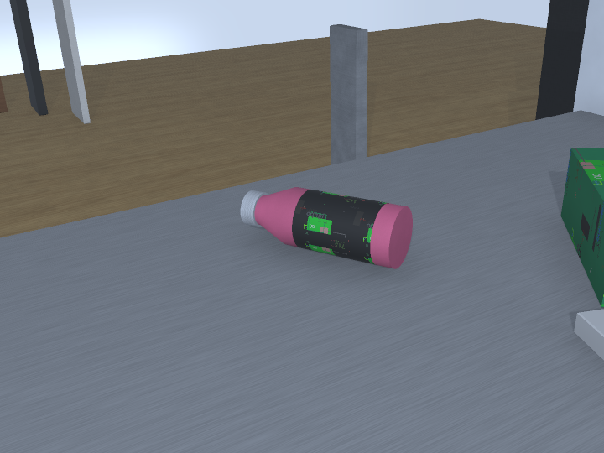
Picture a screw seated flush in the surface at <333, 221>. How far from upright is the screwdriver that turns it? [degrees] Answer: 57
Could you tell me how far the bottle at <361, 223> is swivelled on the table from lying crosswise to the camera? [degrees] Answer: 29
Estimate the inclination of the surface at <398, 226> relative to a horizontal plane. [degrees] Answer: 90
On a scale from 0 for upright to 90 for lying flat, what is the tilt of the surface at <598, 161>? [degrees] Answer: 90
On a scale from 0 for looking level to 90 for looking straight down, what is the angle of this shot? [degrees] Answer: 25
